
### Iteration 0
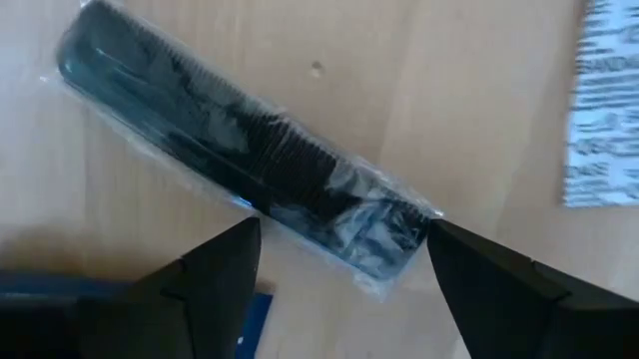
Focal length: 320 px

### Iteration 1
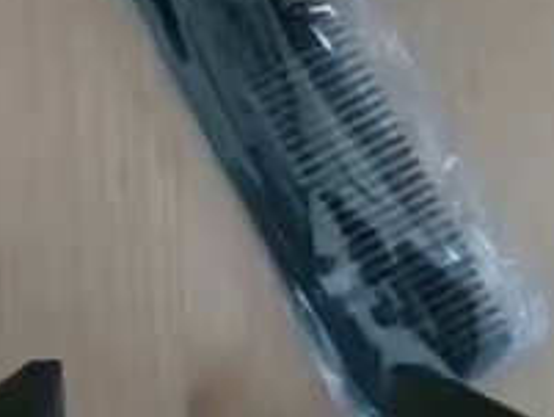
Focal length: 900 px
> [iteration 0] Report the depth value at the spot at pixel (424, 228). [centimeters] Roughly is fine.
I'd say 11 cm.

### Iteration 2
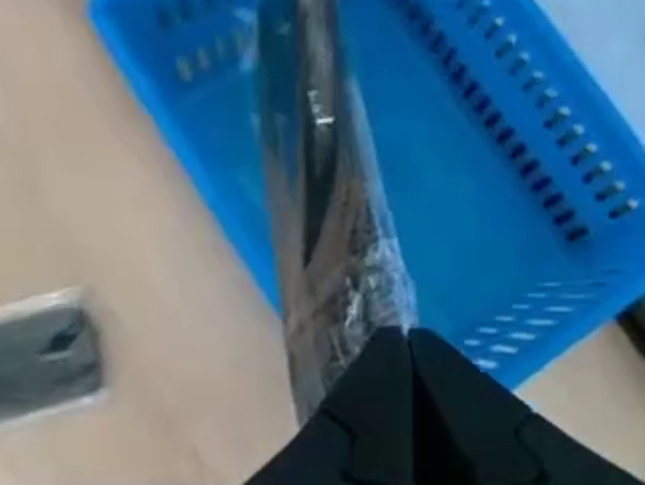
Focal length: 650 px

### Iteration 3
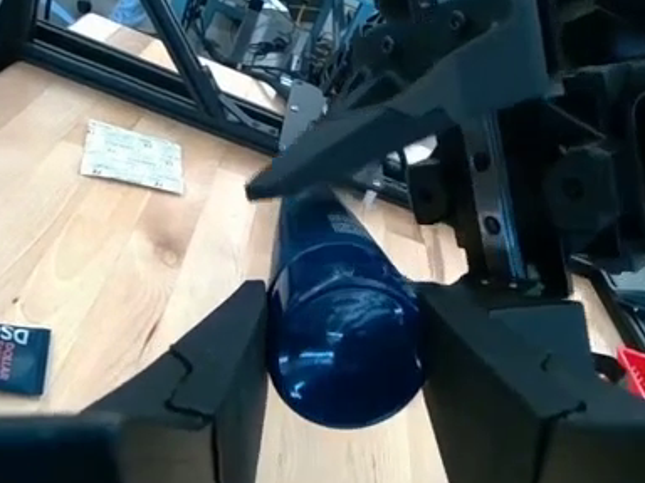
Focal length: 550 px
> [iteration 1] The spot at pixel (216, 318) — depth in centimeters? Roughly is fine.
Around 15 cm.
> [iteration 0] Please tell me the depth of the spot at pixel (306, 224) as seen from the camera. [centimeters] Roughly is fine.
Roughly 11 cm from the viewpoint.
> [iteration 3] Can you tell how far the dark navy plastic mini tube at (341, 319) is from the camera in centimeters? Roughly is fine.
It's roughly 9 cm from the lens.
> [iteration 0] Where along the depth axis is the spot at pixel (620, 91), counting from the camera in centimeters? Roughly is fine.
Close to 10 cm.
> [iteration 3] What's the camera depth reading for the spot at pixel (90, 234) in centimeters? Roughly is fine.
The depth is 41 cm.
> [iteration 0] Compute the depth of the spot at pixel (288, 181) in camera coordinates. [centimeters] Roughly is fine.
It's 11 cm away.
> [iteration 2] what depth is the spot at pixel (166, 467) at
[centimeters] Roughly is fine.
The depth is 21 cm.
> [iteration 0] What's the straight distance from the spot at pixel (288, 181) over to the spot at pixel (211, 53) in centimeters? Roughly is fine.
About 5 cm.
